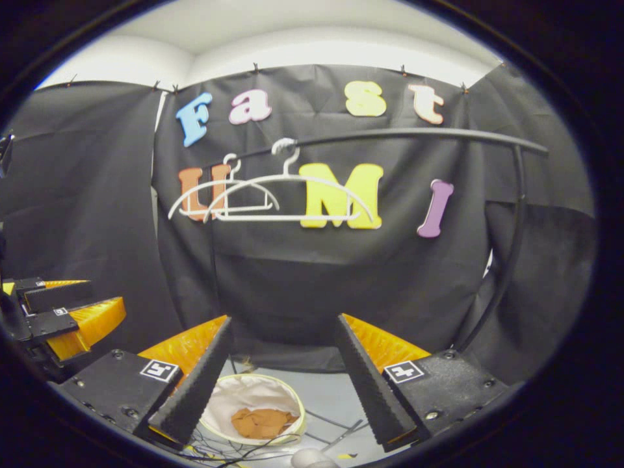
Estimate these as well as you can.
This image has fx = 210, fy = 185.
Query: At what distance from the camera does the point at (328, 212) appear? No need to be exact.
Result: 87 cm
Query: depth of the point at (281, 343)
No need to be exact.
Result: 108 cm
Query: Compute the depth of the point at (303, 258) in camera coordinates. No need to be exact.
Result: 90 cm
Query: How far from the camera would you say the point at (302, 386) is? No need to be exact.
Result: 91 cm
Query: Quick one: depth of the point at (217, 255)? No need to be exact.
Result: 95 cm
Query: Is the point at (166, 157) in excess of 190 cm from the lens? Write 1 for yes and 0 for no.
Result: 0
